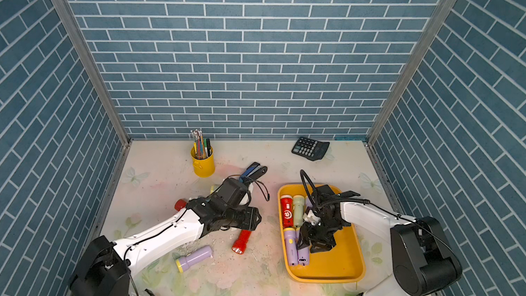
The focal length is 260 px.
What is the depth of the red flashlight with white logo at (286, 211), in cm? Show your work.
Edge pixels: (286, 195), (286, 227)
Actual size ≈ 12.4 cm
Size in the image = 227 − 195 = 32 px
Distance from the camera = focal length × actual size / size in the image = 260 × 12.4 / 32 = 100.8 cm
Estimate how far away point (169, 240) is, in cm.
50.9
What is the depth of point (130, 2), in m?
0.824
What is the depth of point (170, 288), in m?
0.817
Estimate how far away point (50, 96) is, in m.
0.782
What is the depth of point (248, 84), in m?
1.049
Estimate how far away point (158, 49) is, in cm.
94.5
